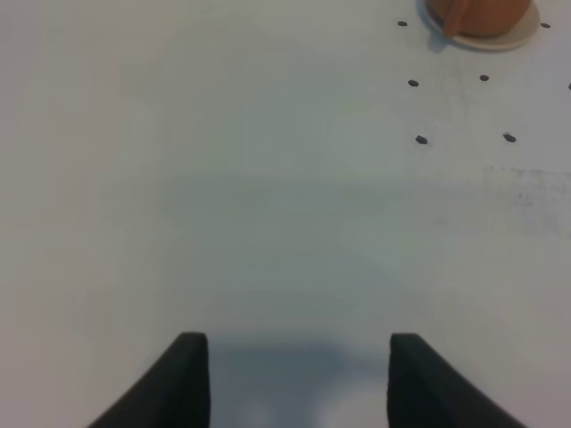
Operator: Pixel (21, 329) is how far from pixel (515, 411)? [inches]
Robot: 11.7
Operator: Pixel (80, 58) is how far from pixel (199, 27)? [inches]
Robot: 4.2
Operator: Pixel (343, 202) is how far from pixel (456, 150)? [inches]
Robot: 4.1
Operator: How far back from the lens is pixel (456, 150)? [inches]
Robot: 16.7
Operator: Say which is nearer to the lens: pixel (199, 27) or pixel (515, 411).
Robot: pixel (515, 411)
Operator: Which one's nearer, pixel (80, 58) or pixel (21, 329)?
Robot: pixel (21, 329)
